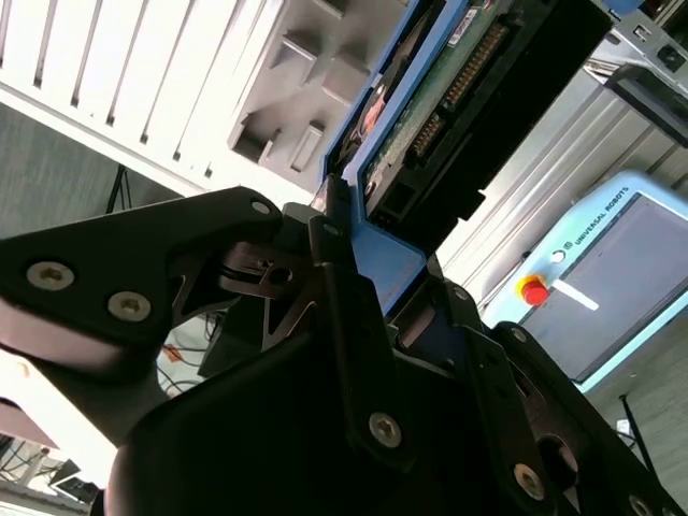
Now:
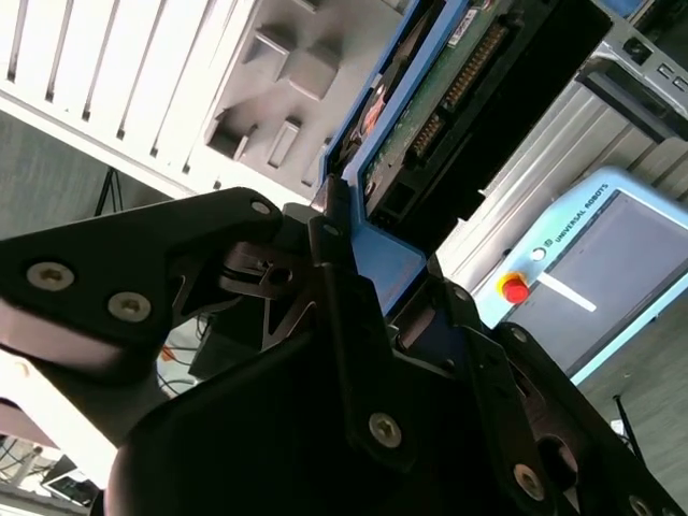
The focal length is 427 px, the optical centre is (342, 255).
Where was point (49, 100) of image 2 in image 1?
[75, 106]
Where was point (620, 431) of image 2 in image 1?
[626, 431]
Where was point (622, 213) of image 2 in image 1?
[642, 215]
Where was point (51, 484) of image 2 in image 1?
[58, 484]
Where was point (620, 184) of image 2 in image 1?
[641, 187]
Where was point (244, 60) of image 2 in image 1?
[271, 65]
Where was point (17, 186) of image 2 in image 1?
[26, 187]
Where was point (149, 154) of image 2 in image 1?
[172, 158]
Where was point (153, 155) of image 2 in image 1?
[175, 159]
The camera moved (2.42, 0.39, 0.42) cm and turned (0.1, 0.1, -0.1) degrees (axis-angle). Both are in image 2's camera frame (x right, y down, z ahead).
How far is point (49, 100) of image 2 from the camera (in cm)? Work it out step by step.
Same point in image 1: (75, 106)
Lens distortion: small
With the camera's turn undone = (75, 106) rotated by (-0.1, -0.1, 0.1) degrees = (74, 106)
Shift in x = 74 - 49 = 25 px
Pixels from centre = 74 - 342 = -268 px
Depth = (focal length × move right - pixels from centre × move ahead) / shift = (427 × 2.42 - (-268) × 0.42) / 25 = (1033.34 - (-112.56)) / 25 = 1145.9 / 25 = 45.8 cm
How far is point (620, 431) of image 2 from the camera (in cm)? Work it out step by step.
Same point in image 1: (626, 431)
Lens distortion: small
With the camera's turn undone = (626, 431) rotated by (-0.1, -0.1, 0.1) degrees = (625, 432)
Shift in x = 625 - 620 = 5 px, too small to triangulate
Depth by eye ≈ 183.3 cm
